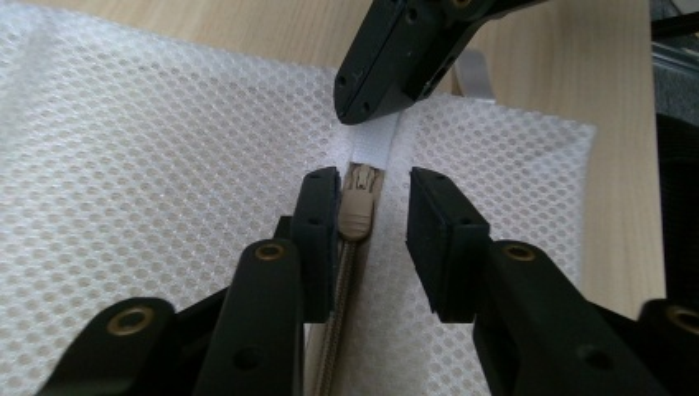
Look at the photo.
> Check: the spot at pixel column 391, row 322 nearer than 4 cm to camera?
No.
> Guess how far the beige zipper is from the lens.
It's 10.4 cm away.
> Compute the depth of the spot at pixel column 290, row 146 in camera coordinates.
Approximately 12.4 cm.
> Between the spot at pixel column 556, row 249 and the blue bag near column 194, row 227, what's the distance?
This photo doesn't show any blue bag.
